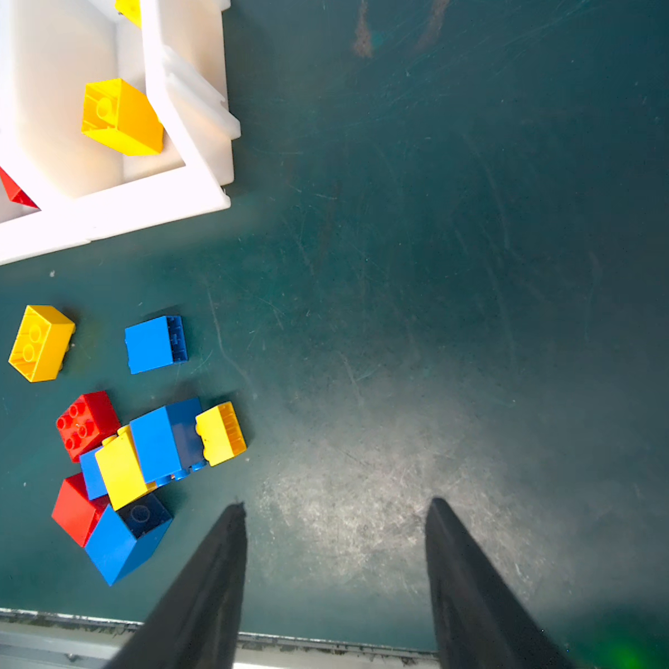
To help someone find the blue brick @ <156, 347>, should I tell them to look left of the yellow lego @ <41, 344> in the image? no
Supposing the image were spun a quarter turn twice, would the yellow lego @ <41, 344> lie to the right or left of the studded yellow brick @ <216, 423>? right
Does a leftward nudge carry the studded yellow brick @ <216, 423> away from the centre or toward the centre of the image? away from the centre
